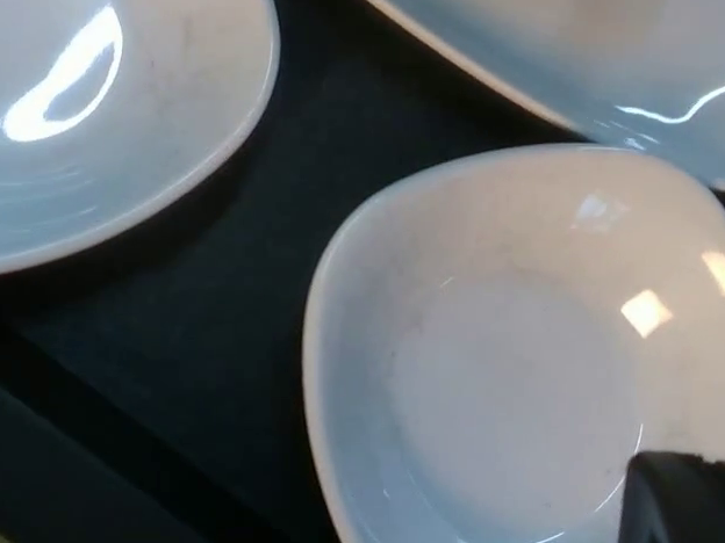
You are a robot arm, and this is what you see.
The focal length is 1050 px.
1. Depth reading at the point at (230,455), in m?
0.263m.
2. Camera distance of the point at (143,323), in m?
0.263m.
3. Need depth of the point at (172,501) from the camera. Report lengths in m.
0.242m.
